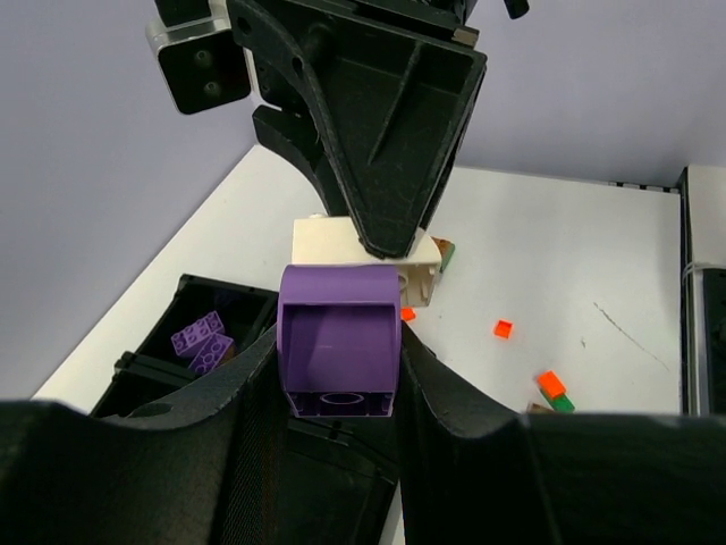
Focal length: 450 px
Input: Would the camera flash's light be weaker by the time it reached the purple lego seen at x=338, y=312 than at the small orange lego seen at x=503, y=329?
Output: no
Input: In a re-render with exponential distance fog, which would show stronger contrast, the purple lego seen at x=338, y=312 or the small orange lego seen at x=503, y=329?
Output: the purple lego
Input: After an up-down flip of the picture, where would the small orange lego seen at x=503, y=329 sit relative to the purple lego seen at x=338, y=312: left or right?
Output: right
Input: Suppose a calibration error shifted a marker from the small orange lego seen at x=503, y=329 to the purple lego seen at x=338, y=312. In which direction is the shift, left or right?
Output: left
